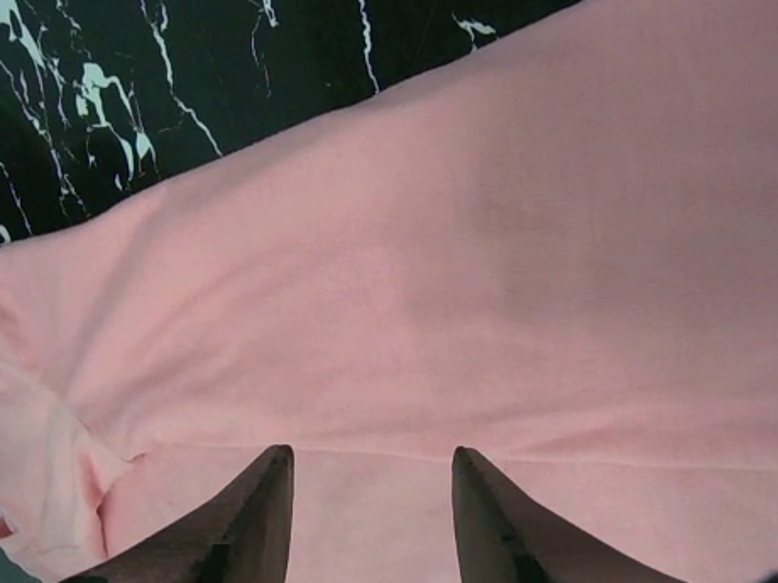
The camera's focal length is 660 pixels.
what sideways move puts the gripper in line with the pink cloth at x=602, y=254?
A: 0.058 meters to the right B: 0.058 meters to the left
Answer: A
How much more must the gripper move forward for its fingers to be level with the pink cloth?
A: 0.049 meters B: 0.088 meters C: 0.027 meters
Answer: A
